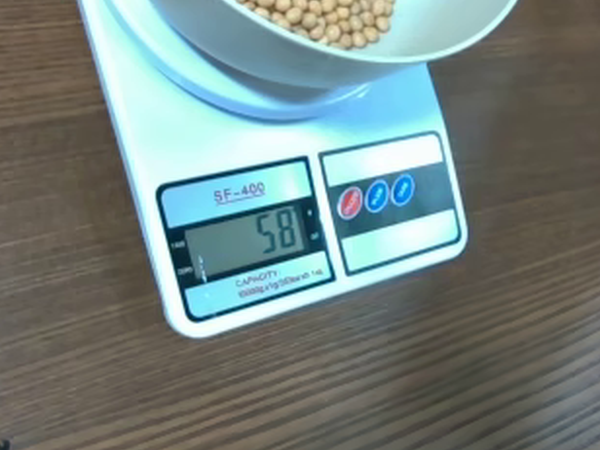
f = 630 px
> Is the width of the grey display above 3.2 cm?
no
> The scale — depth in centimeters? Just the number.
27.0
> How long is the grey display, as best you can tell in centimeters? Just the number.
4.9
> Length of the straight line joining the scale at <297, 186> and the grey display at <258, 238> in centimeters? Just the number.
2.9
